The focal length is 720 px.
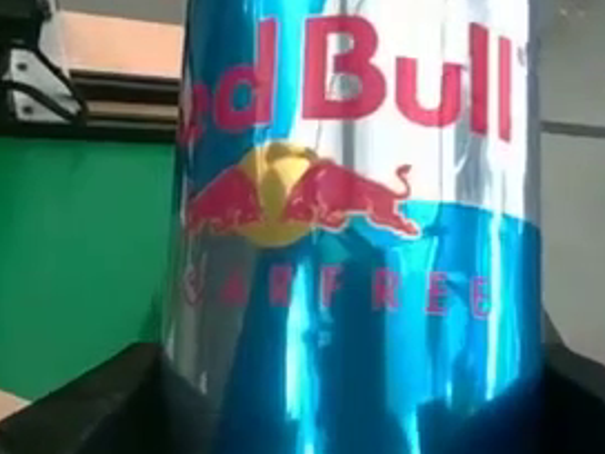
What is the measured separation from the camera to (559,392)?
93 mm

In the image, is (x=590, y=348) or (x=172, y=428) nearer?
(x=172, y=428)

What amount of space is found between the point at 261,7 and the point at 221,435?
54mm

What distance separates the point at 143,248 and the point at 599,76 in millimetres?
3000

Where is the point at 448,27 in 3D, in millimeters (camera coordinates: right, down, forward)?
(19, -25, 94)

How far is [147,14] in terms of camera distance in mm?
2195

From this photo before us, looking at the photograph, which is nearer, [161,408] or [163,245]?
[161,408]

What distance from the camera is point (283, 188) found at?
0.09 m

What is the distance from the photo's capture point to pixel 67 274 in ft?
1.73

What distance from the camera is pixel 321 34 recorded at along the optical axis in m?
0.09

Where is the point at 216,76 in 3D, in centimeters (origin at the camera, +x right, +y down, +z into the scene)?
(-1.1, -2.0, 9.4)

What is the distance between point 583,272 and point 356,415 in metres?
2.32

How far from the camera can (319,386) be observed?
0.08m

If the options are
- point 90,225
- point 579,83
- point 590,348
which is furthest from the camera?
point 579,83

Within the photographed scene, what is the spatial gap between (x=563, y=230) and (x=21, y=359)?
212.9 centimetres

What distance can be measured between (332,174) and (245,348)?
0.02 m

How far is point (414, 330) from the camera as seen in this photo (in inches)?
3.33

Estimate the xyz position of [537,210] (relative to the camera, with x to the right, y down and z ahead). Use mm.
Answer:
(31, -2, 99)

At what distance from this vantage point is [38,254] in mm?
530

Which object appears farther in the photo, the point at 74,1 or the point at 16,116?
the point at 74,1

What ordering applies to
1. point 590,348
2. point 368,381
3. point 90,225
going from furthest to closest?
point 590,348, point 90,225, point 368,381

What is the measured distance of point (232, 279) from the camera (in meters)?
0.09
